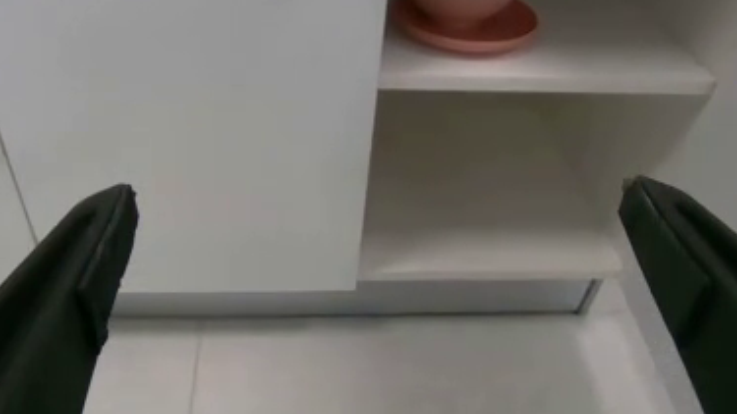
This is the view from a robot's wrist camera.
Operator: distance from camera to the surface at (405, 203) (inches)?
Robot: 37.3 inches.
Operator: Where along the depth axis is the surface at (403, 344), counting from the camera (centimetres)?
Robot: 89.9 centimetres.
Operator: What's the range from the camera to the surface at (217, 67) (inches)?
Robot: 24.6 inches.
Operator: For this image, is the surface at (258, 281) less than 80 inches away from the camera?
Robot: Yes.
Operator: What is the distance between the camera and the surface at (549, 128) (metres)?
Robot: 1.084 metres.
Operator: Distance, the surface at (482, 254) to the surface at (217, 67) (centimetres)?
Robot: 45.2 centimetres.
